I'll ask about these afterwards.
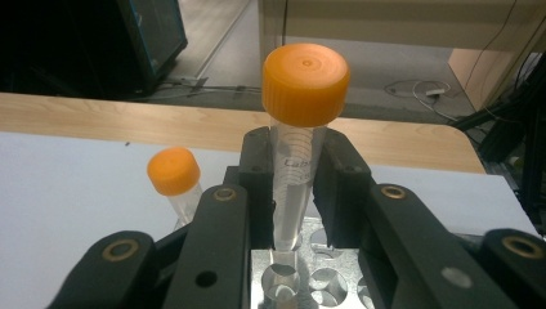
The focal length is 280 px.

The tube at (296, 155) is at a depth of 0.078 m.
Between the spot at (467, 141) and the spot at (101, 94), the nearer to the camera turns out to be the spot at (467, 141).
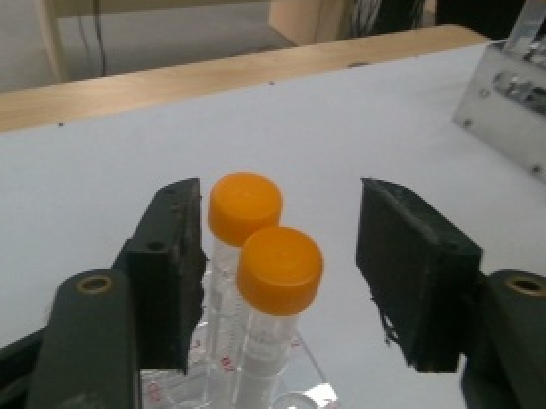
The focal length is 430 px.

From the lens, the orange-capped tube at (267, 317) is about 0.107 m away.
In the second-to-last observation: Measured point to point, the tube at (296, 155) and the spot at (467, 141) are 0.353 m apart.
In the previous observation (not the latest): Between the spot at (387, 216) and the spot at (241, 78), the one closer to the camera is the spot at (387, 216).
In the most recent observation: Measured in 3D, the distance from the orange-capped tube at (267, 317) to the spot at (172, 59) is 1.984 m.
